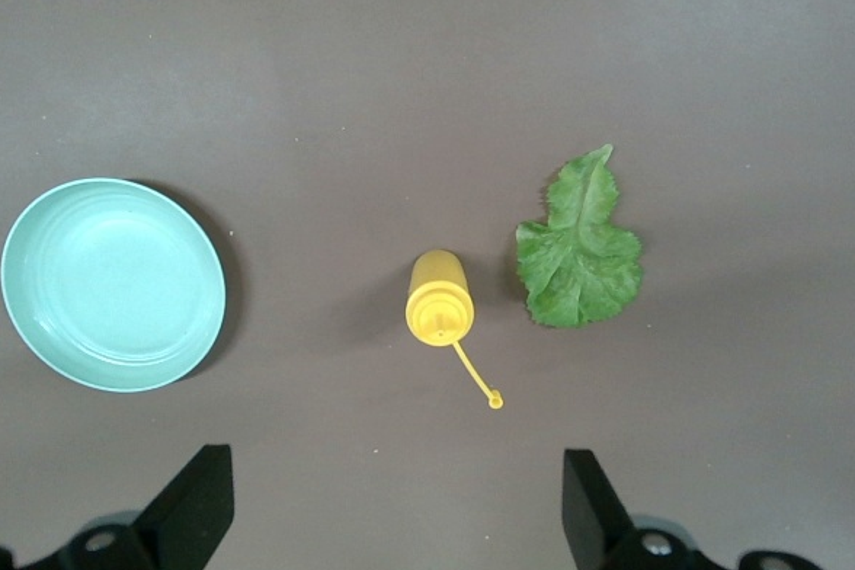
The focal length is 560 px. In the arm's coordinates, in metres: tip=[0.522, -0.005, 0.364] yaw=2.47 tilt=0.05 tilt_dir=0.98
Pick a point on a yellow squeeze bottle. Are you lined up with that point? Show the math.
Yellow squeeze bottle: pixel (441, 308)
Going straight down, the gripper lands at: (419, 281)
Error right in the image ≈ 0.014 m
Error up in the image ≈ -0.012 m
Image right, in the arm's axes = (cos(yaw), sin(yaw)) = (cos(2.47), sin(2.47)) = (-0.783, 0.622)
Image up, in the arm's axes = (-sin(yaw), cos(yaw)) = (-0.622, -0.783)
Move = error right · image right + error up · image up = 0.014 · (-0.783, 0.622) + (-0.012) · (-0.622, -0.783) = (-0.003, 0.018) m
New position = tip + move = (0.522, -0.005) + (-0.003, 0.018) = (0.519, 0.013) m
Distance to move = √((-0.003)² + 0.018²) = 0.018 m
Lined up (within 0.02 m)? 0.018 < 0.02, so yes
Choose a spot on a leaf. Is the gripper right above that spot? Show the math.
Leaf: pixel (579, 272)
Going straight down, the gripper lands at: (419, 281)
Error right in the image ≈ 0.144 m
Error up in the image ≈ -0.017 m
Image right, in the arm's axes = (cos(yaw), sin(yaw)) = (cos(2.47), sin(2.47)) = (-0.783, 0.622)
Image up, in the arm's axes = (-sin(yaw), cos(yaw)) = (-0.622, -0.783)
Move = error right · image right + error up · image up = 0.144 · (-0.783, 0.622) + (-0.017) · (-0.622, -0.783) = (-0.102, 0.103) m
New position = tip + move = (0.522, -0.005) + (-0.102, 0.103) = (0.420, 0.098) m
Distance to move = √((-0.102)² + 0.103²) = 0.145 m
Lined up (within 0.02 m)? 0.145 ≥ 0.02, so no
